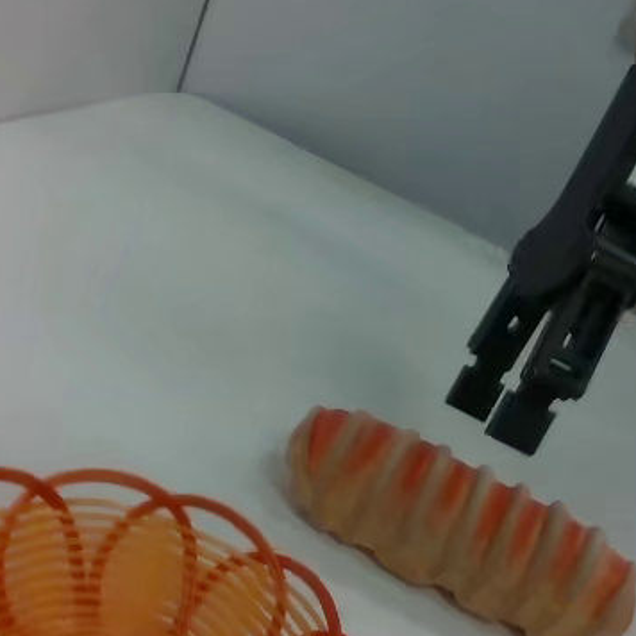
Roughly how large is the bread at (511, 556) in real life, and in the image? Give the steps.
Actual size ≈ 13.6 cm
Edge pixels: (290, 446), (632, 617)
Apparent size = √((632 − 290)² + (617 − 446)²) = 382 px
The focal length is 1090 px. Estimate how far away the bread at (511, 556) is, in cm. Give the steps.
Distance = focal length × actual size ÷ apparent size = 1090 × 13.6 ÷ 382 = 38.8 cm
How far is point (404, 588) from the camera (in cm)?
39.5
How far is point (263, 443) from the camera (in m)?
0.441
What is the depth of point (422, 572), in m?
0.392
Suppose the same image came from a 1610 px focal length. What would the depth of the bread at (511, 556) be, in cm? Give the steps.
Distance = focal length × actual size ÷ apparent size = 1610 × 13.6 ÷ 382 = 57.3 cm
